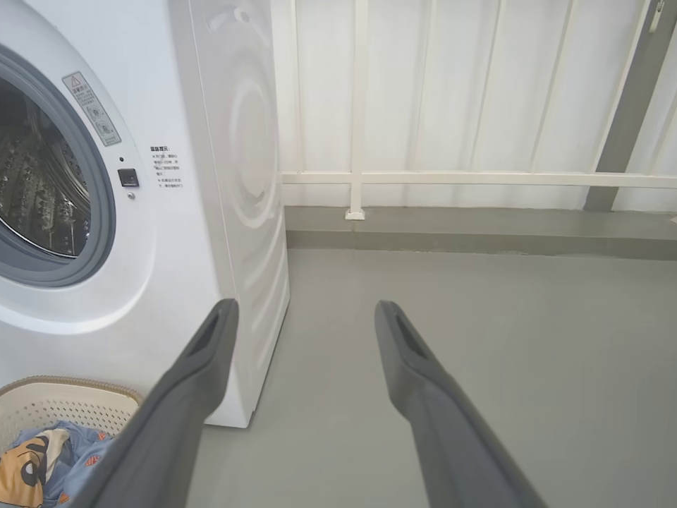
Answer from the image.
By my estimate, the spot at pixel [68, 39] is 324 mm from the camera.
By my estimate, the white railing @ [479, 176] is 1281 mm from the camera.
By my estimate, the spot at pixel [269, 430] is 609 mm from the camera.
By my estimate, the spot at pixel [659, 20] is 1094 mm from the camera.
By my estimate, the spot at pixel [309, 269] is 1156 mm from the camera.
By my estimate, the spot at pixel [88, 151] is 389 mm from the camera.
The distance between the lens and the spot at pixel [316, 219] is 1366 mm.
